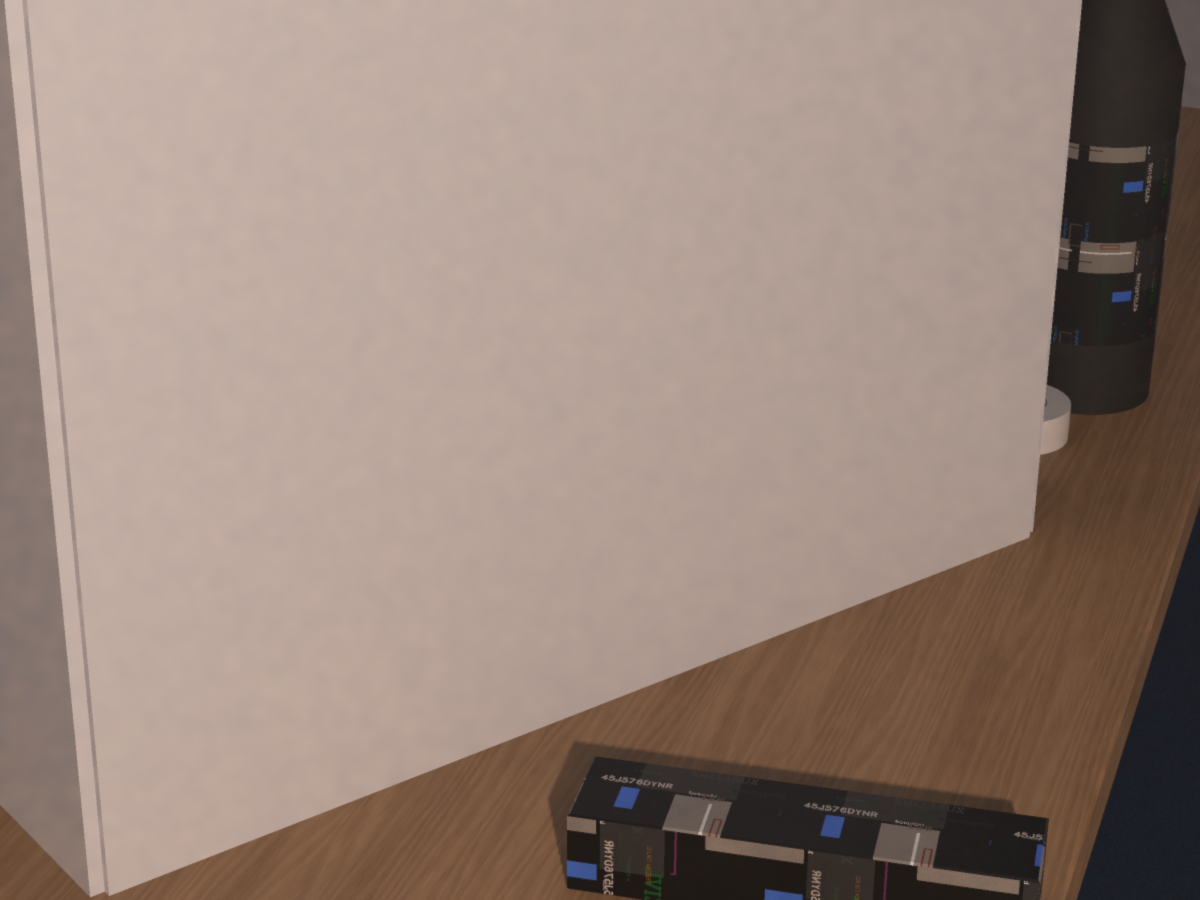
Question: Tell me how far into the scene the box seen at x=788, y=841 sits, measured from the camera. Report lengths in centimeters. Reply in plain English.
Answer: Looks like 90.7 centimeters.

Question: Does point x=1126, y=300 appear deeper in the image than point x=726, y=203? Answer yes or no.
Answer: yes

Question: Q: distance between point x=127, y=785 and the box seen at x=788, y=841 in centimeters? Reply in plain English.
Answer: Best guess: 24.5 centimeters.

Question: Report the depth value at point x=497, y=636. Report lengths in centimeters. Reply in plain English.
Answer: Depth: 100.7 centimeters.

Question: Could you estimate how far point x=284, y=574 is from the camera in centimeters? Reply in plain English.
Answer: The camera is 92.9 centimeters from point x=284, y=574.

Question: Estimate the camera's range to point x=304, y=375. Report lengths in centimeters. Reply in plain English.
Answer: Point x=304, y=375 sits about 90.2 centimeters away.

Question: Camera distance of point x=127, y=785 in centimeters? Reply in plain English.
Answer: Estimated at 91.8 centimeters.

Question: distance from camera to point x=52, y=754 in centimeters? Reply in plain English.
Answer: Maybe 92.3 centimeters.

